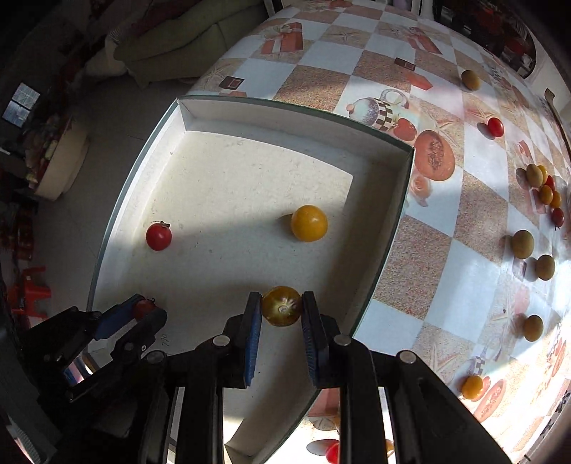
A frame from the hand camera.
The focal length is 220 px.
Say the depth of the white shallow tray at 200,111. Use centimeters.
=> 17.5 centimeters.
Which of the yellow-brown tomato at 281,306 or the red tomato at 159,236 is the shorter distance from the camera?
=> The yellow-brown tomato.
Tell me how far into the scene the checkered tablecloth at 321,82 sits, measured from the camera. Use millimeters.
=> 174 millimeters.
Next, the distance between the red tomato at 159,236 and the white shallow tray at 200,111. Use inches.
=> 5.0 inches.
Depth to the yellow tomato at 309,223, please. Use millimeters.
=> 132 millimeters.
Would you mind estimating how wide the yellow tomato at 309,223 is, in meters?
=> 0.024 meters.
